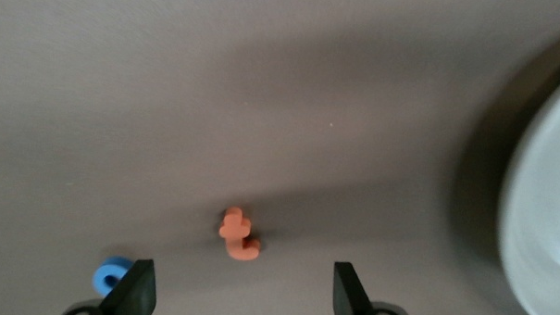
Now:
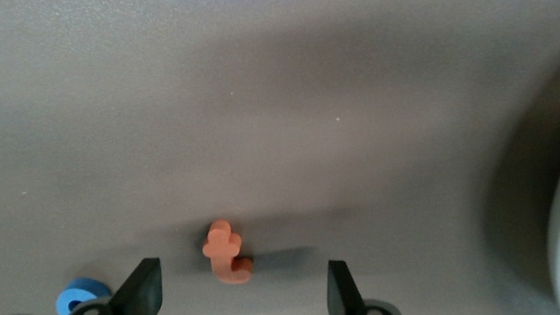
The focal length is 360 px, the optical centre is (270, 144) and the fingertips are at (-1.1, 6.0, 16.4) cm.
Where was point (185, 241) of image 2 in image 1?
[204, 223]
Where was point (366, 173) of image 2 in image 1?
[355, 161]
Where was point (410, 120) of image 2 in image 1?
[394, 116]
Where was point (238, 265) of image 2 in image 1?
[248, 244]
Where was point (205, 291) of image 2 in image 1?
[220, 265]
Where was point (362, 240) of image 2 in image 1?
[351, 217]
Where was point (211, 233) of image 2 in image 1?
[226, 218]
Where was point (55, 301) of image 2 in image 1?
[91, 277]
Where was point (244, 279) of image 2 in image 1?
[253, 255]
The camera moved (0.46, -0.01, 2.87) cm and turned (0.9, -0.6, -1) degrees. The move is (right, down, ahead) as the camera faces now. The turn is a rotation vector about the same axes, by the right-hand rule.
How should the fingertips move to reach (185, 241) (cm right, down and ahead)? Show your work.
In image 1: (204, 223)
Lens distortion: small
Corrected for the turn = (204, 223) rotated by (-0.9, 0.6, 1) degrees = (206, 228)
Parallax in x = 206 − 185 = 21 px
Pixels from centre = 206 − 270 = -64 px
Depth = (focal length × move right − pixels from centre × move ahead) / parallax = (360 × 0.46 − (-64) × 2.87) / 21 = (165.6 − (-183.68)) / 21 = 349.28 / 21 = 16.6 cm
Right of the camera = (x − centre x) × depth / focal length = (185 − 270) × 16.6 / 360 = -3.9 cm
Down from the camera = (y − centre y) × depth / focal length = (241 − 144) × 16.6 / 360 = 4.5 cm
Offset = (right, down, depth) − fingertips = (-3.9, 4.5, 16.6) − (-1.1, 6.0, 16.4) = (-2.8, -1.5, 0.2) cm
Is that point where the fingertips would close? maybe
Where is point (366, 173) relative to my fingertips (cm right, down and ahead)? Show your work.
In image 1: (355, 161)
Lens distortion: small
Corrected for the turn = (355, 161) rotated by (-0.9, 0.6, 1) degrees = (359, 168)
Parallax in x = 359 − 366 = -7 px, too small to triangulate
Depth by eye ≈ 15.4 cm
Right of the camera = (x − centre x) × depth / focal length = (366 − 270) × 15.4 / 360 = 4.1 cm
Down from the camera = (y − centre y) × depth / focal length = (173 − 144) × 15.4 / 360 = 1.2 cm
Offset = (right, down, depth) − fingertips = (4.1, 1.2, 15.4) − (-1.1, 6.0, 16.4) = (5.2, -4.8, -1.0) cm
Is that point where the fingertips would close? no
